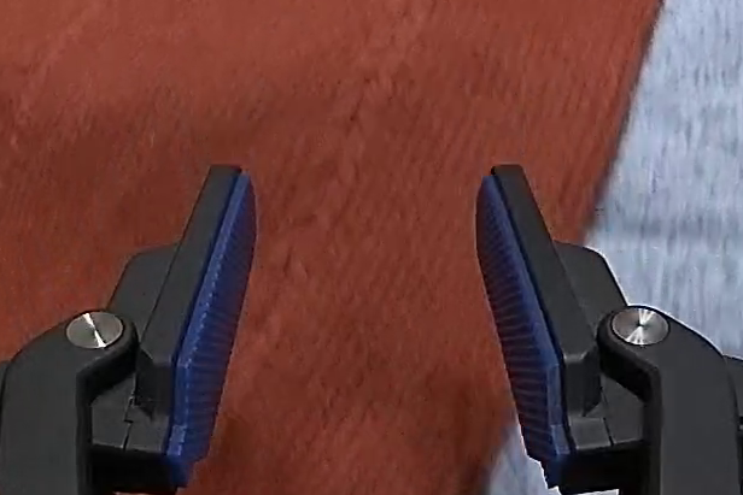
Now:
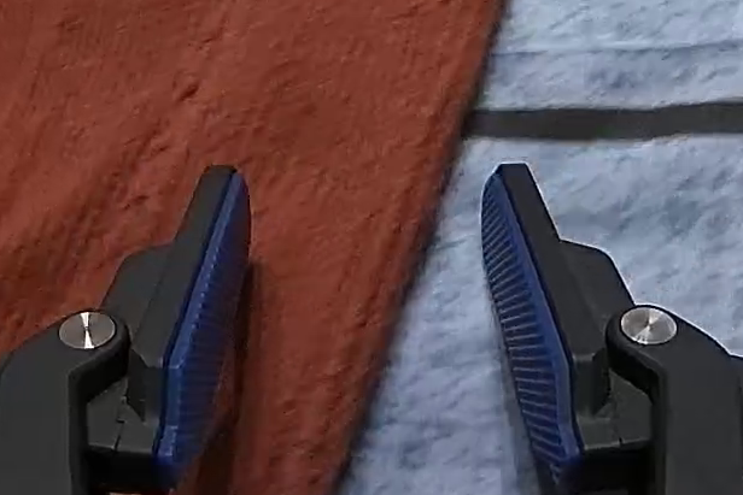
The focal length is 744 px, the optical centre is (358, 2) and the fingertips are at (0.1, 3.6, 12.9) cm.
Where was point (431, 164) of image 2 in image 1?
[493, 435]
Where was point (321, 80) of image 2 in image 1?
[392, 338]
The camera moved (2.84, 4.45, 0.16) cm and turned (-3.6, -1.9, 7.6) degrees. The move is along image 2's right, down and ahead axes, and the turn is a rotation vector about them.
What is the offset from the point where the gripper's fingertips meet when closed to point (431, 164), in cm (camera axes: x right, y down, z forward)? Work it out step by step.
In image 1: (493, 435)
Lens distortion: too large to triangulate
Estimated depth ≈ 12.9 cm
Right of the camera = (x - centre x) · depth / focal length = (431 - 358) · 12.9 / 744 = 1.3 cm
Down from the camera = (y - centre y) · depth / focal length = (164 - 2) · 12.9 / 744 = 2.8 cm
Offset = (right, down, depth) - fingertips = (1.3, 2.8, 12.9) - (0.1, 3.6, 12.9) = (1.2, -0.8, 0.0) cm
If I closed now, would that point be between the fingertips? yes
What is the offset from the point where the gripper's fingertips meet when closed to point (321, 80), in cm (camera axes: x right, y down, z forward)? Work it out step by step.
In image 1: (392, 338)
Lens distortion: too large to triangulate
Estimated depth ≈ 14.7 cm
Right of the camera = (x - centre x) · depth / focal length = (321 - 358) · 14.7 / 744 = -0.7 cm
Down from the camera = (y - centre y) · depth / focal length = (80 - 2) · 14.7 / 744 = 1.5 cm
Offset = (right, down, depth) - fingertips = (-0.7, 1.5, 14.7) - (0.1, 3.6, 12.9) = (-0.8, -2.1, 1.8) cm
If I closed now, would that point be between the fingertips? no
